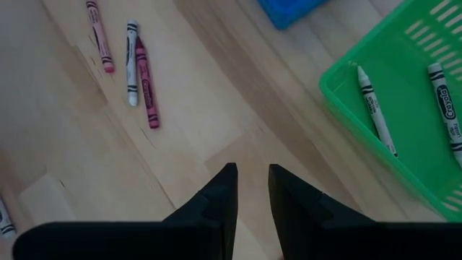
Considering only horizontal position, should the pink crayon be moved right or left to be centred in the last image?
right

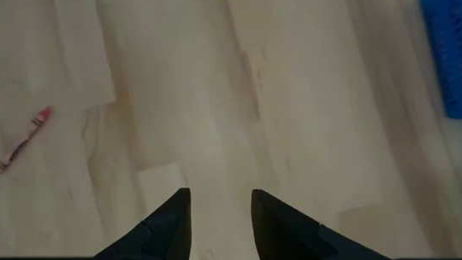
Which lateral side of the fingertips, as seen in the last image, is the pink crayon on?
left

